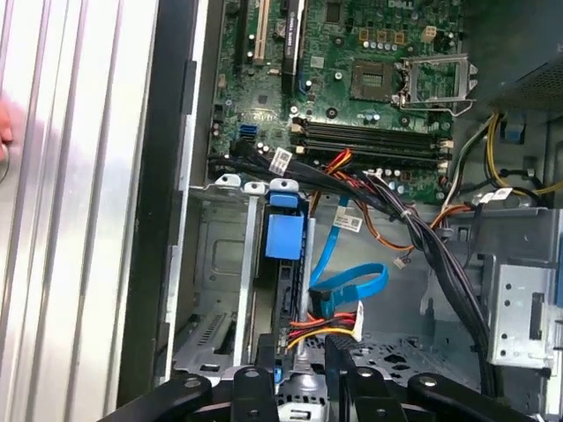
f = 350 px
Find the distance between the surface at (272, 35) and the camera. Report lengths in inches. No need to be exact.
14 in
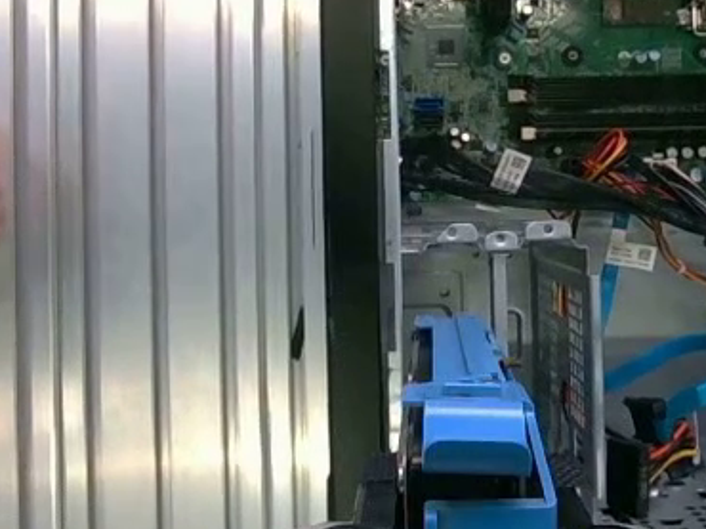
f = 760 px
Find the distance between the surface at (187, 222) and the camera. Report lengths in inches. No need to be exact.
18 in
